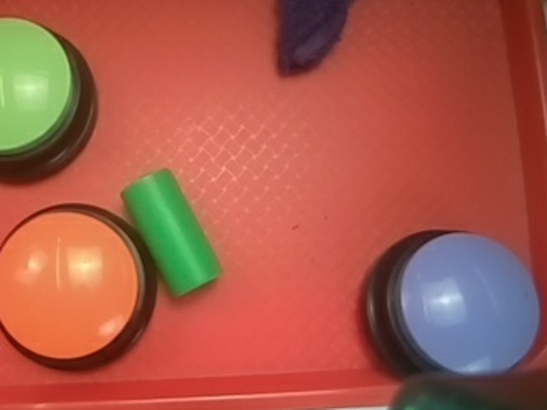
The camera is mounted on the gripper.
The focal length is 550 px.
What's the z-distance of the red plastic tray seen at x=476, y=116 from the camera (centimeters)? Digits only. If something is missing from the image, reply "absent".
34.0

Check whether the camera can see a purple-blue domed button.
Yes

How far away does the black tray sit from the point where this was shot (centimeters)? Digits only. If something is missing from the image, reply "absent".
absent

Where in the image can you see a short smooth green plastic cylinder? If something is missing from the image, reply "absent".
x=175, y=229

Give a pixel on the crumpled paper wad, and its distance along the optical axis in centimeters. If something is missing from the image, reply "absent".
absent

Along the viewing direction, how far away is pixel x=420, y=157 (centimeters)? Digits only.
32.8

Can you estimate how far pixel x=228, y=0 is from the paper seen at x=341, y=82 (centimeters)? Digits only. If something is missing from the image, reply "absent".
absent

